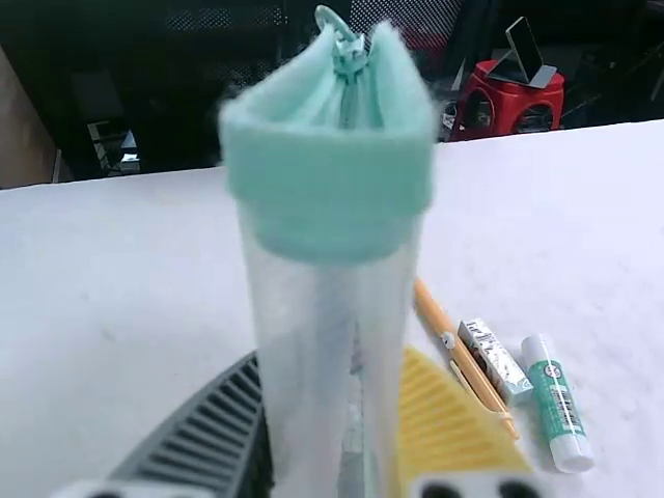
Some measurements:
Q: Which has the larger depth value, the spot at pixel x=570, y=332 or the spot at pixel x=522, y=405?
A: the spot at pixel x=570, y=332
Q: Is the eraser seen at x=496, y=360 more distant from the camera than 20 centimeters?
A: yes
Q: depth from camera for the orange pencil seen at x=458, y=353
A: 29.9 centimeters
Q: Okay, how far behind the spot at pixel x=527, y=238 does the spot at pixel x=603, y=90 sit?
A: 149.5 centimeters
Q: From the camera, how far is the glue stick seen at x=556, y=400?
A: 26.4 centimeters
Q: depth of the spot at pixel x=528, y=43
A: 151.4 centimeters
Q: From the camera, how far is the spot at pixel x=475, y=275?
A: 36.7 centimeters
